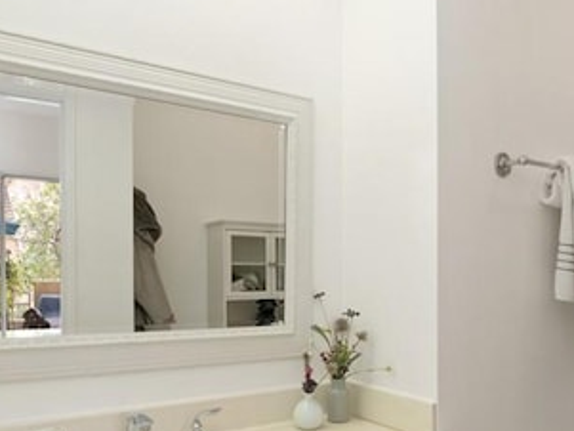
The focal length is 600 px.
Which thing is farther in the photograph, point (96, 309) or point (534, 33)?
point (534, 33)

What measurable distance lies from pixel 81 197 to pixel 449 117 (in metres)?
1.00

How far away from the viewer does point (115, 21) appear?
65.3 inches

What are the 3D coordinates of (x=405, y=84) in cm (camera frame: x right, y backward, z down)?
(35, -174, -38)

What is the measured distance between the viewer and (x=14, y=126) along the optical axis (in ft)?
4.99

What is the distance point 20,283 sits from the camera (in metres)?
1.49

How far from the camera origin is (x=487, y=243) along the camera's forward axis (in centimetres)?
171

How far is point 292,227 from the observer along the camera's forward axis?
188 centimetres

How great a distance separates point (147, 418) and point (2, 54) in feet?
3.10

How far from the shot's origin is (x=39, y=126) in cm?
155

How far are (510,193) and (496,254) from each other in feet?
0.65

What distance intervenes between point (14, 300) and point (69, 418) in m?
0.31

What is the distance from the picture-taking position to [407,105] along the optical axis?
1731mm

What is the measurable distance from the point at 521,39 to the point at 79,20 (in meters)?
1.27

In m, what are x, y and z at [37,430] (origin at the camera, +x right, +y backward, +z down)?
(-0.58, -1.44, 0.51)

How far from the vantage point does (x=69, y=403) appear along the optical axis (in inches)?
59.3

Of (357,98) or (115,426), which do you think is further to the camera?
(357,98)

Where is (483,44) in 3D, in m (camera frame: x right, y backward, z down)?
(0.58, -1.74, -0.50)

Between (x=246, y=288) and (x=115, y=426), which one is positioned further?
(x=246, y=288)

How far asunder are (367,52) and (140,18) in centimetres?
68

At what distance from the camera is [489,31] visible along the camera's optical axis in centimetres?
175
